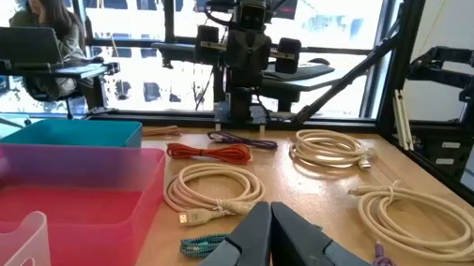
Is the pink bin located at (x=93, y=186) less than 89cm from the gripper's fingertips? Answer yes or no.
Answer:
Yes.
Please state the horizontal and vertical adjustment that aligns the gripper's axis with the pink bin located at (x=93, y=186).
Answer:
23.1cm to the left, then 13.4cm down.
